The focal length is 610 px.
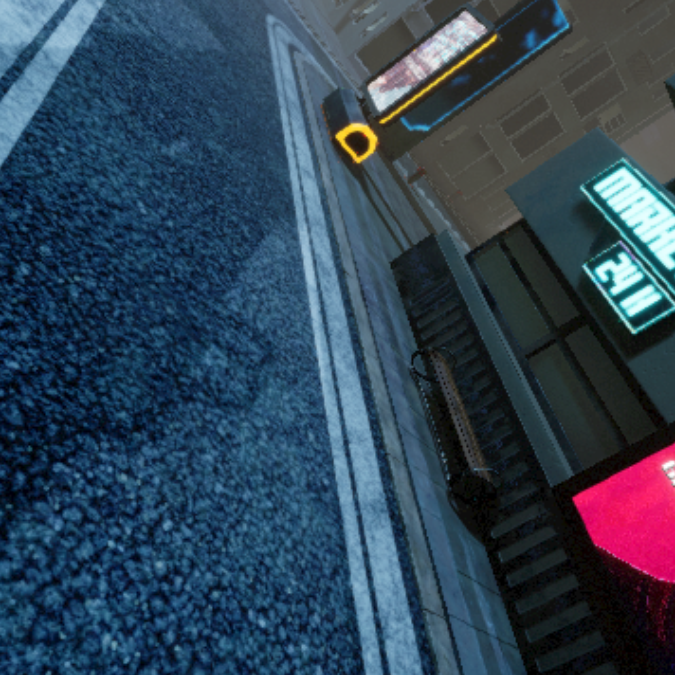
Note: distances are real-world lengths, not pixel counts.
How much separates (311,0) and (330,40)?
4070 mm

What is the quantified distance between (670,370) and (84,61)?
5.77 m

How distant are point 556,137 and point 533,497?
23135 millimetres

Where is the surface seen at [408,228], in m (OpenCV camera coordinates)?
(1.46, -2.25, 12.03)

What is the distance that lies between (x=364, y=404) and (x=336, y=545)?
1.77m

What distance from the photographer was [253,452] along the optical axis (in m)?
3.80

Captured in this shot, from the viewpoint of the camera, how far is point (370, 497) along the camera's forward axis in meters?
4.73

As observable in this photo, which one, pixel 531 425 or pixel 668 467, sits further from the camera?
pixel 531 425

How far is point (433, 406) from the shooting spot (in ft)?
23.0

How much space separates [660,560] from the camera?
5.02 meters

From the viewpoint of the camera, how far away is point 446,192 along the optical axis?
23.9m

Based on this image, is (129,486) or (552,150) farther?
(552,150)

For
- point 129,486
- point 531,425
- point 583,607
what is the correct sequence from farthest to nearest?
1. point 531,425
2. point 583,607
3. point 129,486

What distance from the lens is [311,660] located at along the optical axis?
3.32 m

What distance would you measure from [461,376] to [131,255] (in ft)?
14.4

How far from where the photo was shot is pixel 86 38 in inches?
189

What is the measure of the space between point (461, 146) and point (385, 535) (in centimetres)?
2300

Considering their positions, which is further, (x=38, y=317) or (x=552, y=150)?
(x=552, y=150)

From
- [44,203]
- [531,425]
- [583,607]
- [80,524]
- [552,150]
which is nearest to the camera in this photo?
[80,524]

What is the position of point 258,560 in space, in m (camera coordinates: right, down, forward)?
(-0.39, 1.11, 3.36)

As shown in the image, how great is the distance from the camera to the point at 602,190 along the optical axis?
23.1 feet

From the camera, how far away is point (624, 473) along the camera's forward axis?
5.50 m

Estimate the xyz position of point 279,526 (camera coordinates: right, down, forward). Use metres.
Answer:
(-0.31, 1.03, 3.65)
